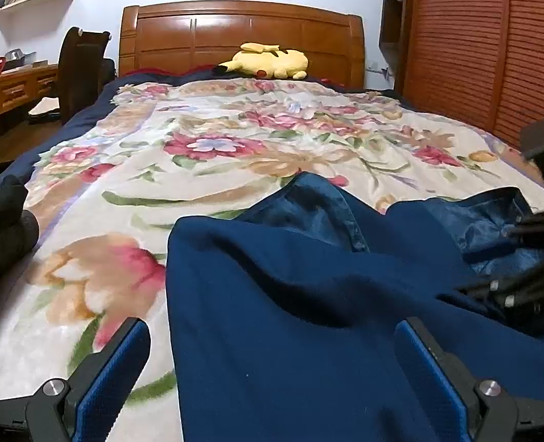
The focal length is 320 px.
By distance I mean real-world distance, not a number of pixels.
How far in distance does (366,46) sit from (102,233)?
1.82m

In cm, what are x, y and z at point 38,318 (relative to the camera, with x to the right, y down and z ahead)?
(-18.0, 7.2, 18.9)

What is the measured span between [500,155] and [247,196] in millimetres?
656

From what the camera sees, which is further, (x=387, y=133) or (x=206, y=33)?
(x=206, y=33)

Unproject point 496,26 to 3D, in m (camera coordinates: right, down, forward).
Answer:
(0.796, -0.712, 0.764)

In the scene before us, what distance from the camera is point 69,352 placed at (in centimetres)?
16.9

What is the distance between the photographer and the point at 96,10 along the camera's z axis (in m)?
1.25

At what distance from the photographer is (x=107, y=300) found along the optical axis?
21.6cm

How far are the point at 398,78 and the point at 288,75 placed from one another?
55.6 centimetres

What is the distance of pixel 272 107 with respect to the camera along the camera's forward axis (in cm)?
97.1

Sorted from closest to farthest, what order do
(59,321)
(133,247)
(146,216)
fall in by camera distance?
(59,321)
(133,247)
(146,216)

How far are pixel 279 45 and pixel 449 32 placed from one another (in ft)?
2.80

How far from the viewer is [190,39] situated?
139.1 cm

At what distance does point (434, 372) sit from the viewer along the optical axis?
0.245ft

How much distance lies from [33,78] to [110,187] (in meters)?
1.29

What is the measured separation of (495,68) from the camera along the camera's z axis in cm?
82.4

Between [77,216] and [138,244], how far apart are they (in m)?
0.11

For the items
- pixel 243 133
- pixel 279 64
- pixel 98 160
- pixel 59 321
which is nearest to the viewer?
pixel 59 321

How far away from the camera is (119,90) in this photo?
1132mm

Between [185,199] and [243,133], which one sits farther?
[243,133]

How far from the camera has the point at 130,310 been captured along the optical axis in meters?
0.21

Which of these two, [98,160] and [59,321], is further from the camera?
[98,160]

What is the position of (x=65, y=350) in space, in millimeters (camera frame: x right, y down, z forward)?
(-140, 86, 169)
